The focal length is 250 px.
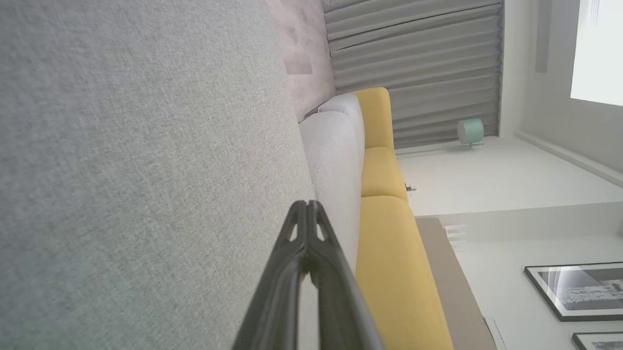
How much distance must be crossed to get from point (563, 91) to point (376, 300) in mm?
3093

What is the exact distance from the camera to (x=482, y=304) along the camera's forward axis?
4.676ft

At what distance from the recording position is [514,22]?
2.903 m

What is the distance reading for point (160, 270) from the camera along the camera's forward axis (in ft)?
0.409

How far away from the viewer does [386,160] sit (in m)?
2.375

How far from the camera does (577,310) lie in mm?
1248

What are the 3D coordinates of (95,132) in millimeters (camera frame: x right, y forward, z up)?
(-92, 105, 18)

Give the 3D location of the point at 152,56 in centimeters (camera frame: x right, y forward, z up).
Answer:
(-8.8, 14.0, 6.6)

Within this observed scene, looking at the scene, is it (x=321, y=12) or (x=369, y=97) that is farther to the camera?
(x=321, y=12)

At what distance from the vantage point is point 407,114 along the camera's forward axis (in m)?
3.550

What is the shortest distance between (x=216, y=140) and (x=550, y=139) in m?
3.740

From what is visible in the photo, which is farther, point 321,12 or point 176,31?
point 321,12

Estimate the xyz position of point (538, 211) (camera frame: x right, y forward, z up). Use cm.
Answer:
(162.0, 176.4, -26.2)

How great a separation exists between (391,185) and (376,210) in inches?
13.74

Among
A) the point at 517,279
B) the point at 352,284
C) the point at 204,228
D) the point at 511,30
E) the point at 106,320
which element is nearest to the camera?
the point at 352,284

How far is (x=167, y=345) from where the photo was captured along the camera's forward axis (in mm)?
122

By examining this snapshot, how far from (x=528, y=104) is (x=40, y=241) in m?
4.196

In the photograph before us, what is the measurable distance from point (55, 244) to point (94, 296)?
2.7 centimetres

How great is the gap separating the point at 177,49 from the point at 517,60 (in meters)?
4.038

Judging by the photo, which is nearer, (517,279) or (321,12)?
(517,279)

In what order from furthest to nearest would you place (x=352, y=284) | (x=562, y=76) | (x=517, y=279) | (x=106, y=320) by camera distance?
(x=562, y=76) → (x=517, y=279) → (x=106, y=320) → (x=352, y=284)

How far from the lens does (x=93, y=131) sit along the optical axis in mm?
104

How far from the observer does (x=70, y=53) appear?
3.91 inches
